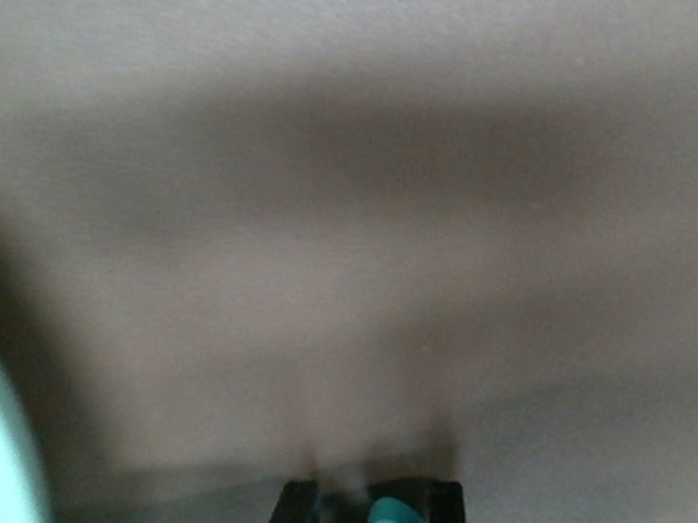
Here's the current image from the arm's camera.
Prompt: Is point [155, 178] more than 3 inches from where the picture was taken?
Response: Yep

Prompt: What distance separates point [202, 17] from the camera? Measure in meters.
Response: Its depth is about 0.128 meters.

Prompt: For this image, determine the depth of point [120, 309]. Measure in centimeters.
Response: Roughly 14.7 centimeters from the viewpoint.

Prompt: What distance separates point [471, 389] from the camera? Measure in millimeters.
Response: 148 millimeters.

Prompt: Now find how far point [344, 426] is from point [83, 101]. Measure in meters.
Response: roughly 0.082 meters

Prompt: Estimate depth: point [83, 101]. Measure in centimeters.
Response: 13.4 centimeters.

